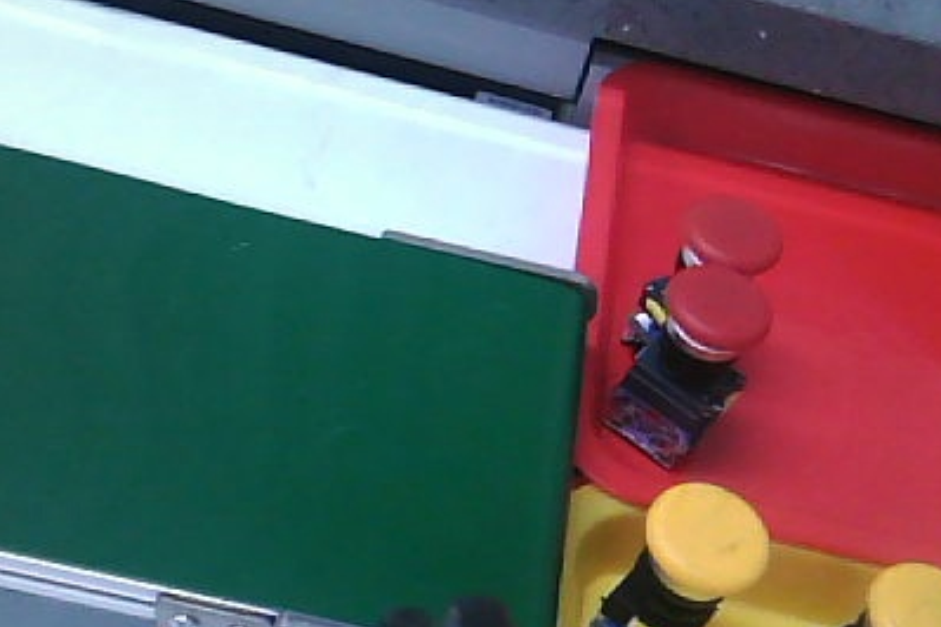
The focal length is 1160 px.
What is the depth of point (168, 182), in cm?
50.3
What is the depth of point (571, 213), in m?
0.536
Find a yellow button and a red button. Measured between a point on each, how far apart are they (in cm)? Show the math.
Yellow button: at (928, 621), depth ≈ 34.3 cm
Red button: at (729, 232), depth ≈ 42.8 cm
Gap in the image plane ≈ 13.0 cm
Depth gap = 42.8 - 34.3 = 8.5 cm
Total distance = sqrt(gap in the image plane^2 + depth gap^2) = sqrt(13.0^2 + 8.5^2) = 15.5 cm
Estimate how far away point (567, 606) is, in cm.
38.8
